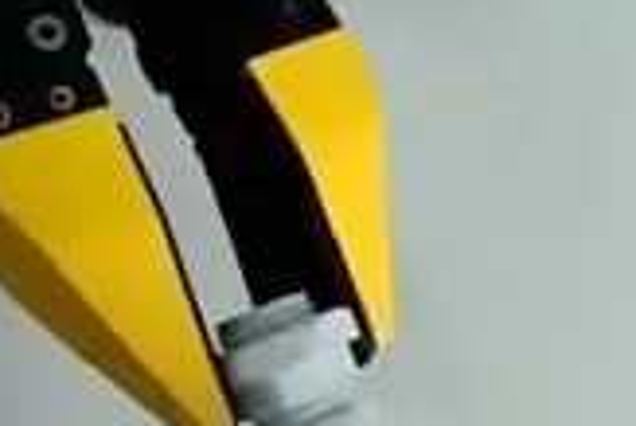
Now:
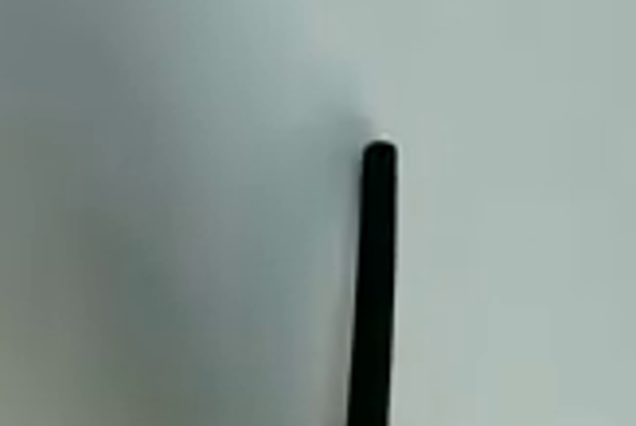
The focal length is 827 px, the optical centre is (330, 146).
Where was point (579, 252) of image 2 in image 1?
[512, 233]
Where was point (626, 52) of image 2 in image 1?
[520, 169]
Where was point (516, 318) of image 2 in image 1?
[494, 253]
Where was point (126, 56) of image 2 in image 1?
hidden
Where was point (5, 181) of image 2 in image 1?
hidden
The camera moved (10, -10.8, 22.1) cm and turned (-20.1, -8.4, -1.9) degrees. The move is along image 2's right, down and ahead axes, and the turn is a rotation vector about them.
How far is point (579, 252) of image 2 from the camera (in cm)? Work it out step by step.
In image 1: (512, 233)
Lens distortion: too large to triangulate
Depth ≈ 14.5 cm
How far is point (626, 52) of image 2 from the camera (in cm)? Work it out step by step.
In image 1: (520, 169)
Lens distortion: too large to triangulate
Depth ≈ 16.5 cm
